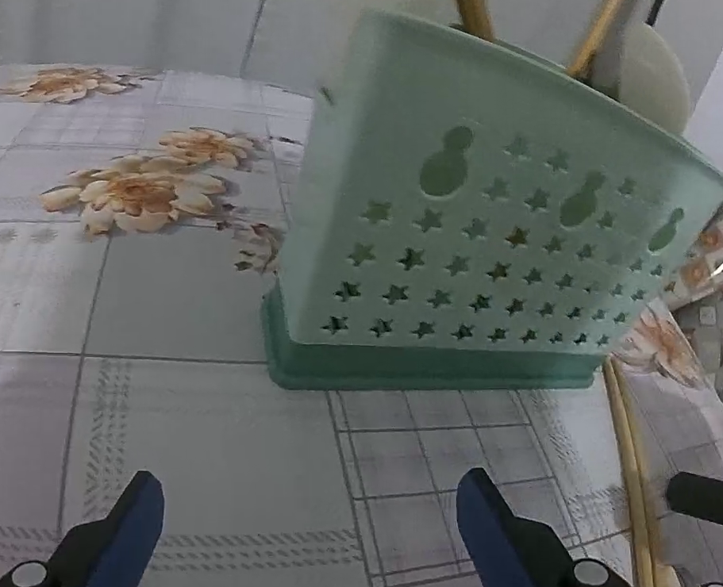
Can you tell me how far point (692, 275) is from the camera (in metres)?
1.23

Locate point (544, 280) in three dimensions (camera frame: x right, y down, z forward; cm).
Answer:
(7.2, -0.7, 18.3)

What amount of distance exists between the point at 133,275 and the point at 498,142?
16.5cm

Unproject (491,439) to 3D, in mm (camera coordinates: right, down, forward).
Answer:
(57, 61, 198)

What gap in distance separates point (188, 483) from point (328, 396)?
0.07 m

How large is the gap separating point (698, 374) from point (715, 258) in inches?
48.02

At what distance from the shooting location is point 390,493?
0.16m

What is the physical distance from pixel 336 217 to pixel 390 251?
0.02 meters

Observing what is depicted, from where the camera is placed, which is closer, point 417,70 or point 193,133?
point 417,70

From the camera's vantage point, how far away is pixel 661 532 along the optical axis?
185 mm

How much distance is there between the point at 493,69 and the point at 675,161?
0.09 meters

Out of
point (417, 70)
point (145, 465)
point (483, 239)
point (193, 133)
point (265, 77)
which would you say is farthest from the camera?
point (265, 77)

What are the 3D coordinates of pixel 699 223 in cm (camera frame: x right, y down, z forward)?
(15.3, -3.7, 18.1)

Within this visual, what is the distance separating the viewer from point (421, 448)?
0.18m

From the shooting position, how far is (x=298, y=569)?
13.1cm

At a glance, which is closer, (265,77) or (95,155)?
(95,155)

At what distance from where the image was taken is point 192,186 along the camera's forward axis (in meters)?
0.28

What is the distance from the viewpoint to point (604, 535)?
0.573 feet

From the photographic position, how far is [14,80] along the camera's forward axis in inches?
14.21

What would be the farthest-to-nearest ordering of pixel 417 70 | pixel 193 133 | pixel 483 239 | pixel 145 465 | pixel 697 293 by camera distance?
1. pixel 697 293
2. pixel 193 133
3. pixel 483 239
4. pixel 145 465
5. pixel 417 70

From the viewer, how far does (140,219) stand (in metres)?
0.24

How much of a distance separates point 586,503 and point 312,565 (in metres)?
0.13

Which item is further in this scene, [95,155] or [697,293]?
[697,293]
